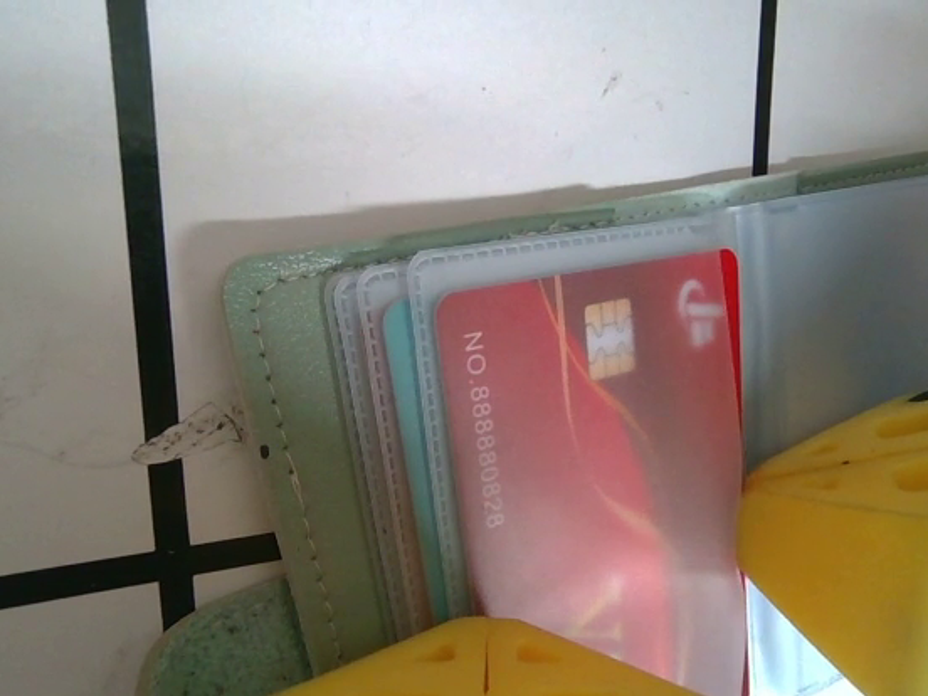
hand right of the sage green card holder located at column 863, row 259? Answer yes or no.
no
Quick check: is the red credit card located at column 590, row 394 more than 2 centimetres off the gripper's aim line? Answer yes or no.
yes
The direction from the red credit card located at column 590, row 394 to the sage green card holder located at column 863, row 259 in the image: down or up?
up
